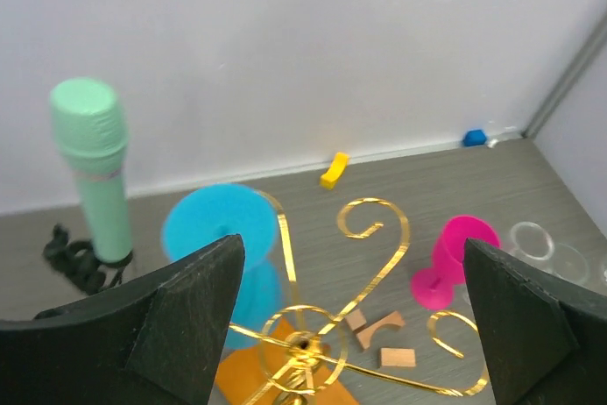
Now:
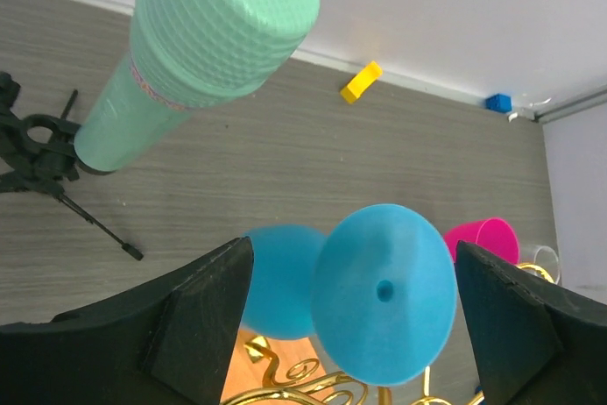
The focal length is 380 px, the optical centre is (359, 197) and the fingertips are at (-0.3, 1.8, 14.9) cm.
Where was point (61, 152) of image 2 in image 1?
[87, 259]
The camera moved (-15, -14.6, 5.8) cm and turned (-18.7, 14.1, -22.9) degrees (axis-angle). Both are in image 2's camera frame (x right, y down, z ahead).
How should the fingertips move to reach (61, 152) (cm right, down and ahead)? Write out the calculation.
Same point in image 1: (87, 259)
Lens distortion: small
Corrected for the turn = (87, 259) rotated by (18.7, -14.1, 22.9) degrees = (-86, -35)
Shift in y = -35 - 152 = -187 px
Pixels from centre = -35 - 197 = -232 px
Depth = (focal length × move down - pixels from centre × move ahead) / shift = (380 × (-14.6) - (-232) × 5.8) / (-187) = (-5548 - (-1345.6)) / (-187) = -4202.4 / (-187) = 22.5 cm
Right of the camera ≈ -17.9 cm
Down from the camera ≈ -2.7 cm
From the fingertips = (right, down, depth) - fingertips = (-17.9, -2.7, 22.5) - (-0.3, 1.8, 14.9) = (-17.6, -4.5, 7.6) cm
Between the fingers? no
